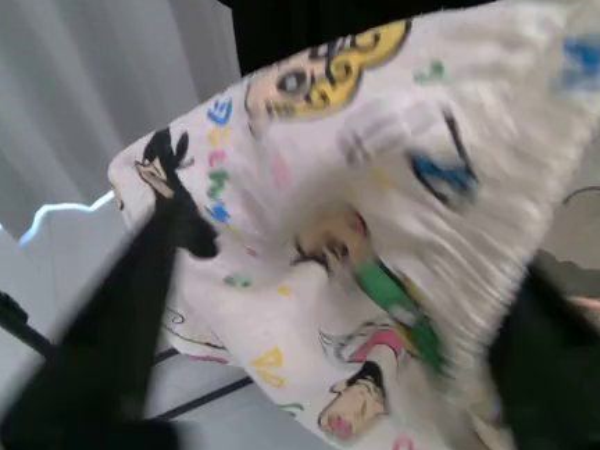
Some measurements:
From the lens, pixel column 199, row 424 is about 100.7 centimetres away.
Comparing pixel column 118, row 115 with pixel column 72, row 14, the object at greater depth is pixel column 118, row 115.
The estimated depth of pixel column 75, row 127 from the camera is 116.4 centimetres.
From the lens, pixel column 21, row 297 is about 119.8 centimetres away.
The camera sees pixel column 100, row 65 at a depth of 105.9 centimetres.
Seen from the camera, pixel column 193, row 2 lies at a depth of 103.3 centimetres.
